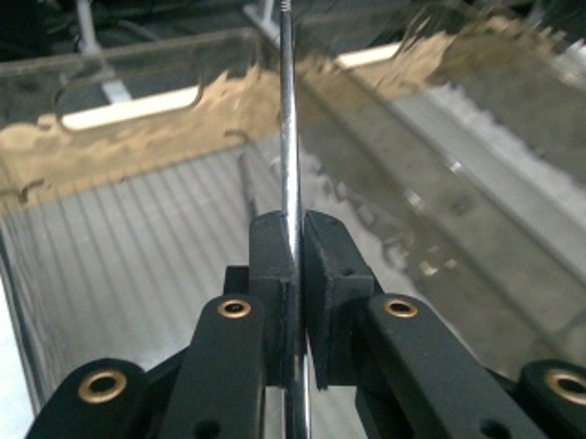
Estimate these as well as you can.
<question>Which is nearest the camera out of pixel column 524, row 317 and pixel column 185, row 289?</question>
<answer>pixel column 524, row 317</answer>
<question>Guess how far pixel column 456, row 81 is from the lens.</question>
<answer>~37cm</answer>
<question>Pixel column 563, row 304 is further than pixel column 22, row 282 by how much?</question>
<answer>~5cm</answer>
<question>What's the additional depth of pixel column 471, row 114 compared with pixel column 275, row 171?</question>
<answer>~9cm</answer>
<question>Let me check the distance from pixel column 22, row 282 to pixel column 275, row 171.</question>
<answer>~17cm</answer>
